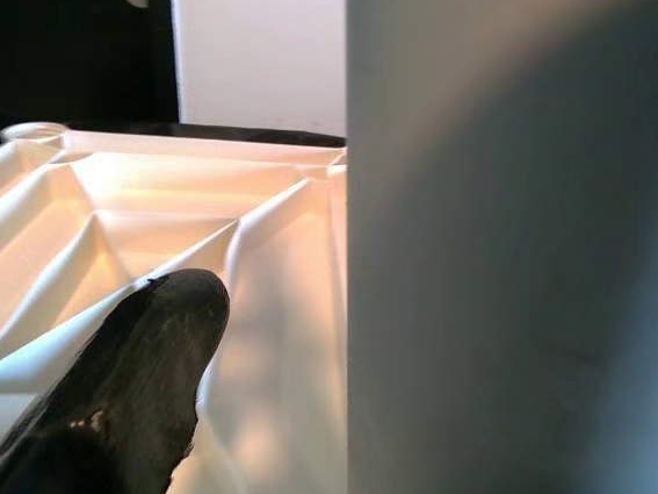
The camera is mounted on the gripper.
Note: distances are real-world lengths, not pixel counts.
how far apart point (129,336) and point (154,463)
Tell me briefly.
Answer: roughly 20 mm
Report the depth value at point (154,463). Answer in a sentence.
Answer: Its depth is about 71 mm.
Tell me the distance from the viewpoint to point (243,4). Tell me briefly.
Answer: About 580 mm.
